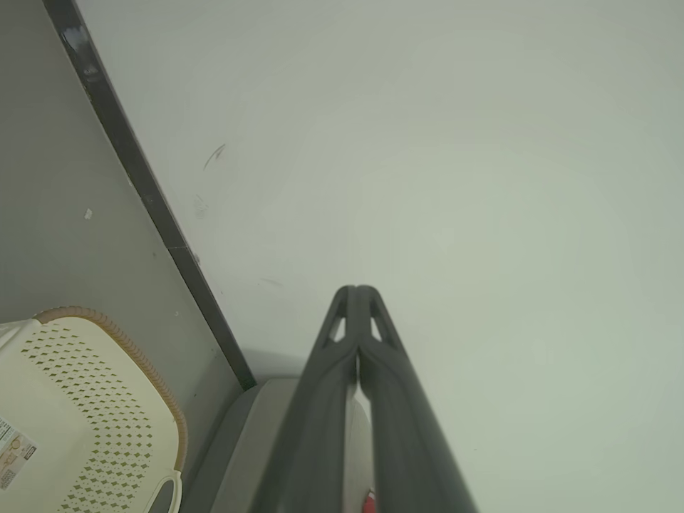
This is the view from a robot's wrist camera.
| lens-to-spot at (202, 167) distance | 59 cm |
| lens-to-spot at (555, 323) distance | 57 cm |
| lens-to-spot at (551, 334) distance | 59 cm |
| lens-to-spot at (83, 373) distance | 44 cm |
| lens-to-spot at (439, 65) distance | 43 cm |
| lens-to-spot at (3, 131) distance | 44 cm |
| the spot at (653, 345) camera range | 55 cm |
